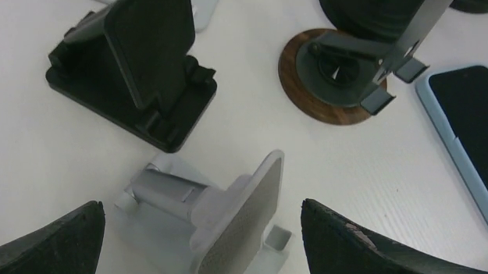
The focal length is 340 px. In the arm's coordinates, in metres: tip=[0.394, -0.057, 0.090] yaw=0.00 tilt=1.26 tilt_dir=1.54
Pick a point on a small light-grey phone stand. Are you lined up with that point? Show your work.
Small light-grey phone stand: at (237, 228)
Spot straight below the gripper: (201, 211)
Error right in the picture ≈ 0.014 m
Error up in the picture ≈ -0.010 m
Picture right, in the arm's axes = (cos(yaw), sin(yaw)) = (cos(0.00), sin(0.00)) = (1.000, 0.000)
Picture up, in the arm's axes = (-sin(yaw), cos(yaw)) = (0.000, 1.000)
Move = error right × picture right + error up × picture up = 0.014 × (1.000, 0.000) + (-0.010) × (0.000, 1.000) = (0.014, -0.010) m
Target = tip + move = (0.394, -0.057) + (0.014, -0.010) = (0.408, -0.067) m
Distance to move = √(0.014² + (-0.010)²) = 0.017 m
Lined up (within 0.02 m)? 0.017 < 0.02, so yes
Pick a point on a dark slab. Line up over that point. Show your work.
Dark slab: at (151, 33)
Spot straight below the gripper: (201, 211)
Error right in the picture ≈ -0.027 m
Error up in the picture ≈ 0.096 m
Picture right, in the arm's axes = (cos(yaw), sin(yaw)) = (cos(0.00), sin(0.00)) = (1.000, 0.000)
Picture up, in the arm's axes = (-sin(yaw), cos(yaw)) = (0.000, 1.000)
Move = error right × picture right + error up × picture up = -0.027 × (1.000, 0.000) + 0.096 × (0.000, 1.000) = (-0.027, 0.096) m
Target = tip + move = (0.394, -0.057) + (-0.027, 0.096) = (0.367, 0.039) m
Distance to move = √((-0.027)² + 0.096²) = 0.100 m
Lined up before the move (within 0.02 m)? 0.100 ≥ 0.02, so no
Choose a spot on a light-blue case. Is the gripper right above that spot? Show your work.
Light-blue case: at (487, 142)
Spot straight below the gripper: (201, 211)
Error right in the picture ≈ 0.235 m
Error up in the picture ≈ 0.077 m
Picture right, in the arm's axes = (cos(yaw), sin(yaw)) = (cos(0.00), sin(0.00)) = (1.000, 0.000)
Picture up, in the arm's axes = (-sin(yaw), cos(yaw)) = (0.000, 1.000)
Move = error right × picture right + error up × picture up = 0.235 × (1.000, 0.000) + 0.077 × (0.000, 1.000) = (0.235, 0.077) m
Target = tip + move = (0.394, -0.057) + (0.235, 0.077) = (0.629, 0.020) m
Distance to move = √(0.235² + 0.077²) = 0.247 m
Lined up (within 0.02 m)? 0.247 ≥ 0.02, so no
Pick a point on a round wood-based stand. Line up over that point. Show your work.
Round wood-based stand: at (339, 72)
Spot straight below the gripper: (201, 211)
Error right in the picture ≈ 0.115 m
Error up in the picture ≈ 0.131 m
Picture right, in the arm's axes = (cos(yaw), sin(yaw)) = (cos(0.00), sin(0.00)) = (1.000, 0.000)
Picture up, in the arm's axes = (-sin(yaw), cos(yaw)) = (0.000, 1.000)
Move = error right × picture right + error up × picture up = 0.115 × (1.000, 0.000) + 0.131 × (0.000, 1.000) = (0.115, 0.131) m
Target = tip + move = (0.394, -0.057) + (0.115, 0.131) = (0.509, 0.074) m
Distance to move = √(0.115² + 0.131²) = 0.174 m
Lined up before the move (within 0.02 m)? 0.174 ≥ 0.02, so no
